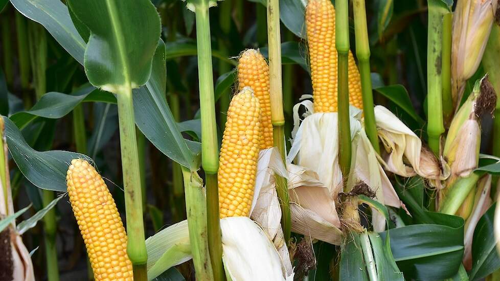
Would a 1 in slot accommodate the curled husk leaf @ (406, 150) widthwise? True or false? False.
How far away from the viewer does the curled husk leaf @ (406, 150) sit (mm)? Depth: 1097 mm.
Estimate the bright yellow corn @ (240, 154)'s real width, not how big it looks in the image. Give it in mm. Around 40 mm, I'd say.
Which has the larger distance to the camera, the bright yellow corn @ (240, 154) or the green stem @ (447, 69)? The green stem.
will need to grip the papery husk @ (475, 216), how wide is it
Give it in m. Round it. Roughly 0.03 m.
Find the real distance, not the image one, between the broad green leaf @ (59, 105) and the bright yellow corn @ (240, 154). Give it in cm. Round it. Around 34 cm, point to point.
